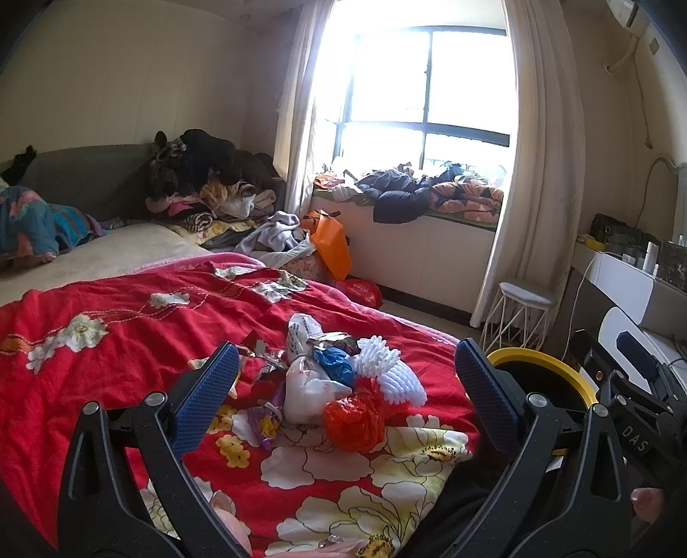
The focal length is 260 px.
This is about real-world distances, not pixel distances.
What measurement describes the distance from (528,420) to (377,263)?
182.9 cm

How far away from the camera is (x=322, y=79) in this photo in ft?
5.607

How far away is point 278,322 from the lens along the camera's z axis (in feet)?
1.566

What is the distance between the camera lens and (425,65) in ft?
6.244

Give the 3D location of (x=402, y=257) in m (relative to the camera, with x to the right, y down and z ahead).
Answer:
(0.403, -0.106, 1.763)

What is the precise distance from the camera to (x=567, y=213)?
3.434ft

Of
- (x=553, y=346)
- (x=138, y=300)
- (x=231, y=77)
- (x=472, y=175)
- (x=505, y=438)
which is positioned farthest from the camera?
(x=231, y=77)

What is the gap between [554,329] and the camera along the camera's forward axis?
1.199 meters

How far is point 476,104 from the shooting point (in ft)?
5.884

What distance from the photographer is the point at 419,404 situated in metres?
0.277

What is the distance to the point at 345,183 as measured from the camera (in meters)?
1.968

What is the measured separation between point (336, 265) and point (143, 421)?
1.708 metres

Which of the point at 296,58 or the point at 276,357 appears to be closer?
the point at 276,357

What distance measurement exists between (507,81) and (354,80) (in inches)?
63.00

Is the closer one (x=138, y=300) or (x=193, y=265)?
(x=138, y=300)

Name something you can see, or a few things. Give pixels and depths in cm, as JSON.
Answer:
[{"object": "red floral quilt", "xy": [129, 326], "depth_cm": 37.2}, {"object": "crumpled red bag", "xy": [354, 419], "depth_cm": 22.3}, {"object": "shiny foil wrapper", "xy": [333, 344], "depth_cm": 32.7}, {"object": "white plastic bag", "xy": [307, 386], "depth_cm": 26.1}, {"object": "blue wrapper", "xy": [335, 365], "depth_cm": 28.8}]

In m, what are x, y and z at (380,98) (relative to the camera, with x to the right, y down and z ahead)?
(0.377, -1.773, 2.242)

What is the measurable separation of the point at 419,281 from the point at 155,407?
5.834ft
